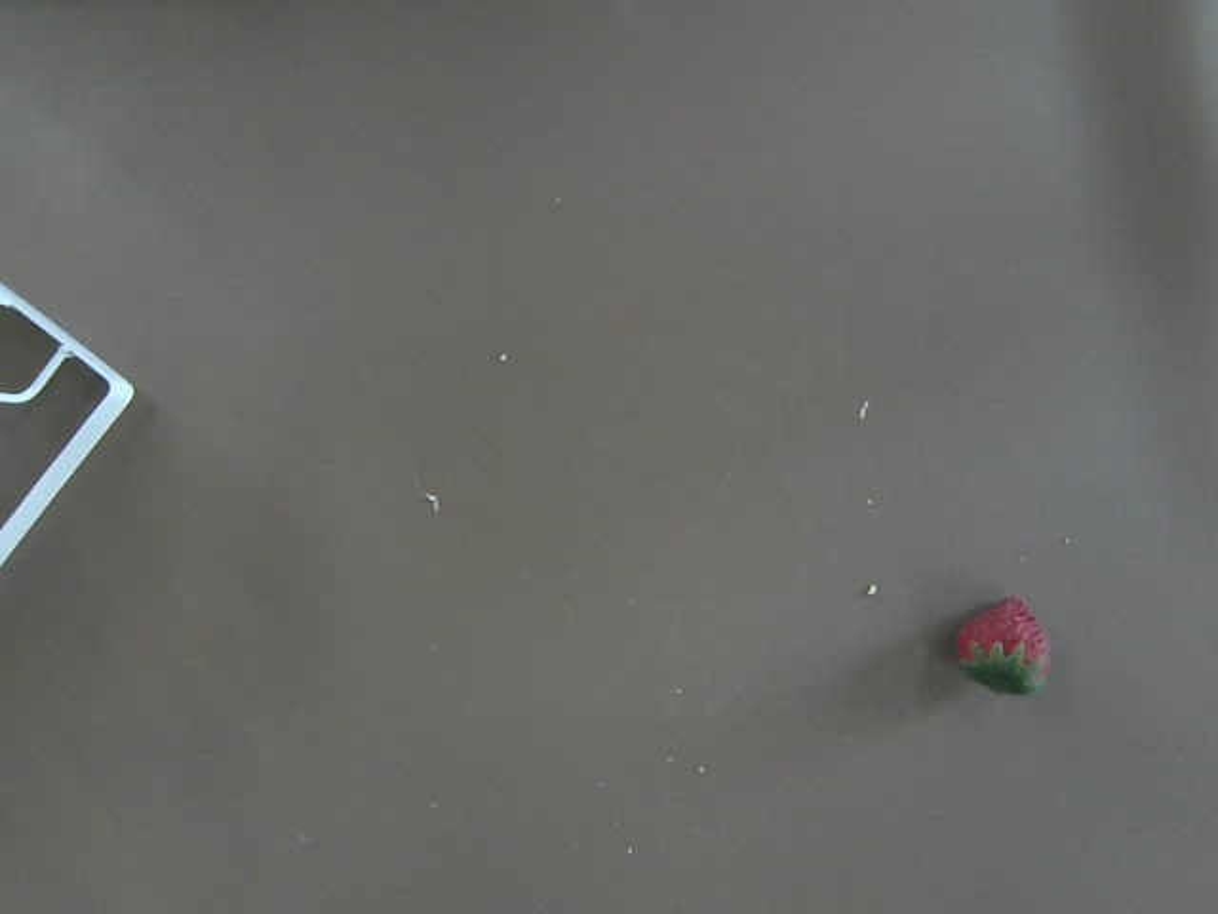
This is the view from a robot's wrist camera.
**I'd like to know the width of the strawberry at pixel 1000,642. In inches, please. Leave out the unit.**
1.2

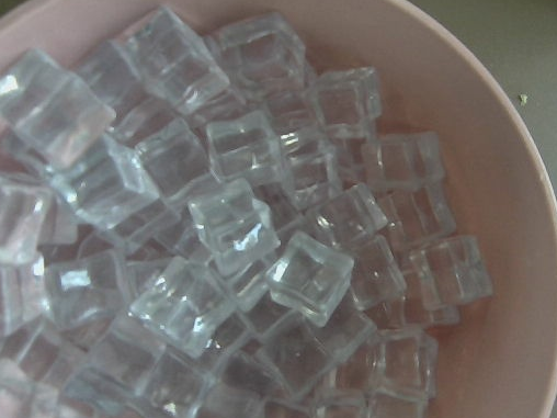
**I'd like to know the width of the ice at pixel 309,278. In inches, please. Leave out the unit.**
1.1

